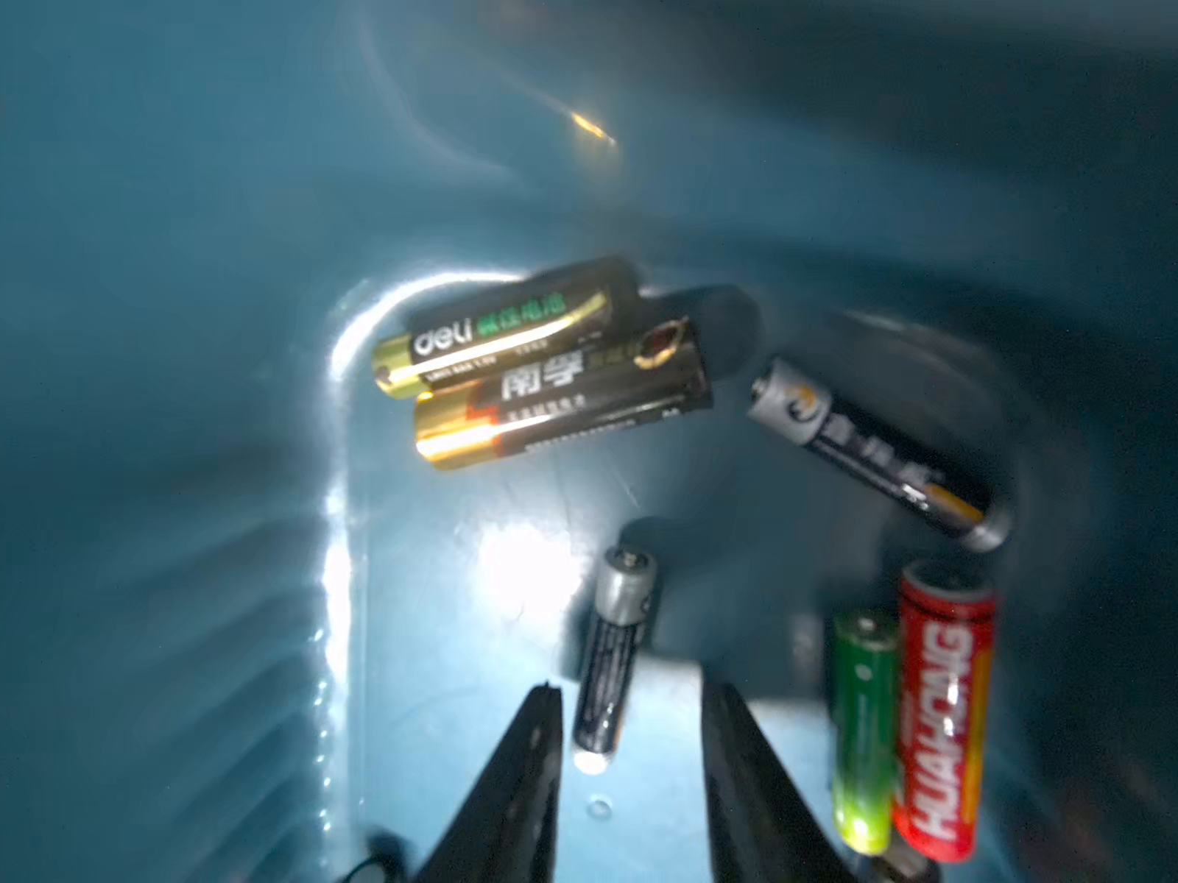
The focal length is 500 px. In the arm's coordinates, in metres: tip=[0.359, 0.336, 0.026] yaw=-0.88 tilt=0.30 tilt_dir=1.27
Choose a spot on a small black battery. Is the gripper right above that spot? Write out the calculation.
Small black battery: pixel (615, 650)
Going straight down, the gripper lands at: (635, 701)
Offset right in the image ≈ -0.003 m
Offset up in the image ≈ 0.012 m
Image right, in the arm's axes = (cos(yaw), sin(yaw)) = (cos(-0.88), sin(-0.88)) = (0.637, -0.771)
Image up, in the arm's axes = (-sin(yaw), cos(yaw)) = (0.771, 0.637)
Move = offset right × image right + offset up × image up = -0.003 × (0.637, -0.771) + 0.012 × (0.771, 0.637) = (0.007, 0.010) m
Goal = tip + move = (0.359, 0.336) + (0.007, 0.010) = (0.366, 0.346) m
Length of the move = √(0.007² + 0.010²) = 0.012 m
Lined up (within 0.02 m)? 0.012 < 0.02, so yes
